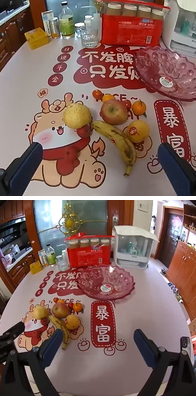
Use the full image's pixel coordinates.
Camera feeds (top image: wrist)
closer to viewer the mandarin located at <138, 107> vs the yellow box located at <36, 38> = mandarin
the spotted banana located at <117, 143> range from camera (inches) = 11.6
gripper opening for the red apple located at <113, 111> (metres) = 0.065
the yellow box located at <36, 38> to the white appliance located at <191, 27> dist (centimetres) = 74.4
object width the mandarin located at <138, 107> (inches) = 1.6
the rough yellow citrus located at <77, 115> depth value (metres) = 0.292
